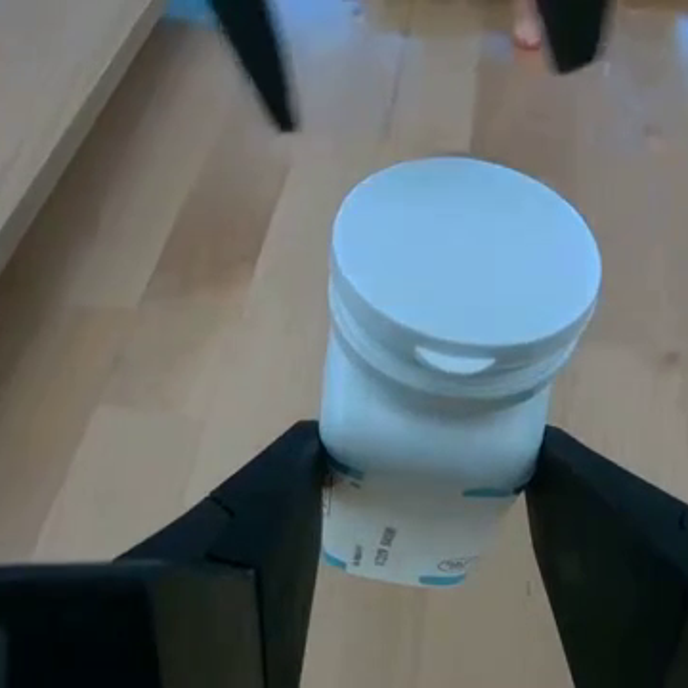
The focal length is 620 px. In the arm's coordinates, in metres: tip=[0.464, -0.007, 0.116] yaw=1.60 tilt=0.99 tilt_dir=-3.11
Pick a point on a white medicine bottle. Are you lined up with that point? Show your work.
White medicine bottle: at (453, 344)
Going straight down, the gripper lands at: (435, 457)
Gap right in the image ≈ 0.000 m
Gap up in the image ≈ -0.003 m
Image right, in the arm's axes = (cos(yaw), sin(yaw)) = (cos(1.60), sin(1.60)) = (-0.029, 1.000)
Image up, in the arm's axes = (-sin(yaw), cos(yaw)) = (-1.000, -0.029)
Move = gap right · image right + gap up · image up = 0.000 · (-0.029, 1.000) + (-0.003) · (-1.000, -0.029) = (0.003, 0.000) m
Target = tip + move = (0.464, -0.007) + (0.003, 0.000) = (0.467, -0.007) m
Distance to move = √(0.003² + 0.000²) = 0.003 m
Lined up (within 0.02 m)? 0.003 < 0.02, so yes
